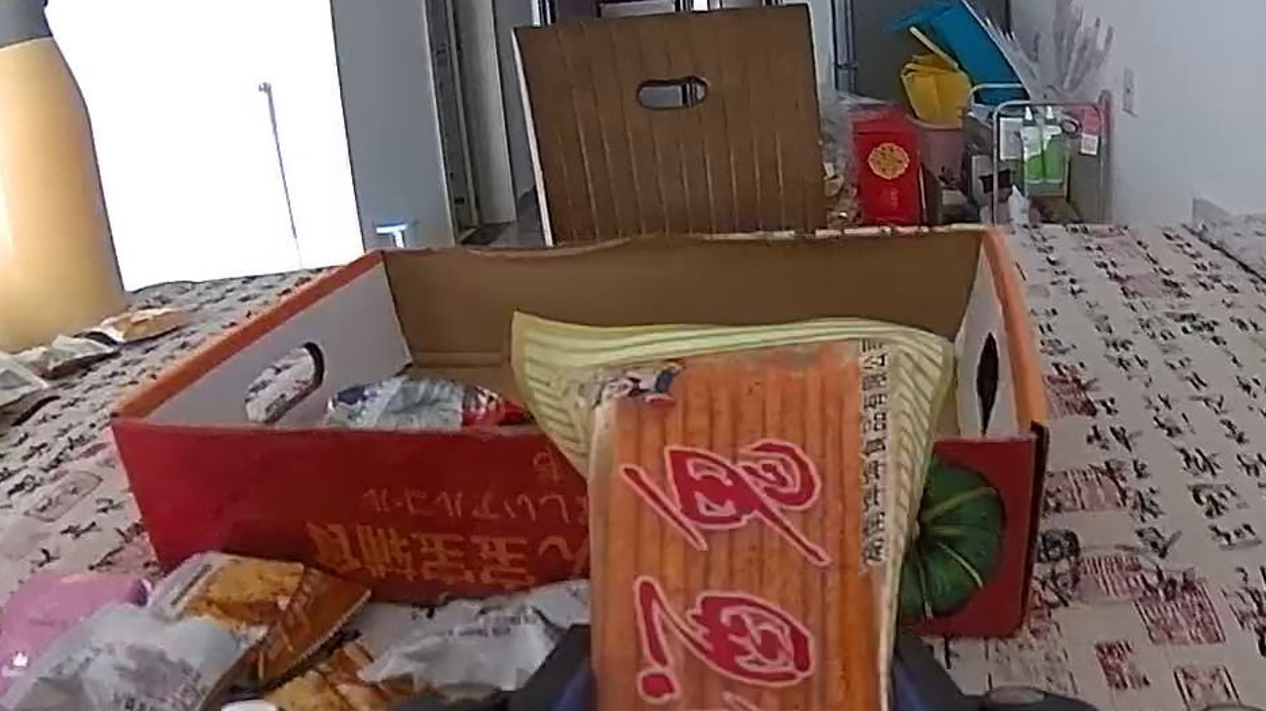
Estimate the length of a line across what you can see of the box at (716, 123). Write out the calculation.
Real size ~ 36.8 cm
Endpoints: (533, 138), (818, 116)
Size in the image = sqrt((818 - 533)**2 + (138 - 116)**2) = 286 px
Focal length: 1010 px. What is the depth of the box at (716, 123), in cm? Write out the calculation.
Distance from the camera = focal length * real size / size in the image = 1010 * 36.8 / 286 = 130.0 cm
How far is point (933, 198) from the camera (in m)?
2.052
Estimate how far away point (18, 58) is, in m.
0.592
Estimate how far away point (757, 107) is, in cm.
125.9
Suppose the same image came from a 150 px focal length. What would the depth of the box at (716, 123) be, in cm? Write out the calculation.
Distance from the camera = focal length * real size / size in the image = 150 * 36.8 / 286 = 19.3 cm
